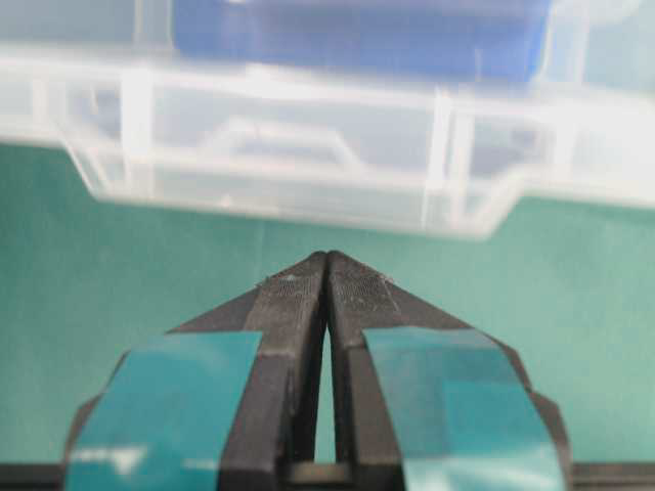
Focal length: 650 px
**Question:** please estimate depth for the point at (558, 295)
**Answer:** 30.2 cm

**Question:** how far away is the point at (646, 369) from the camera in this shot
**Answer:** 30.7 cm

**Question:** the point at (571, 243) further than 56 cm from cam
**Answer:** No

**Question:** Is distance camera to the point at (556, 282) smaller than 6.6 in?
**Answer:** No

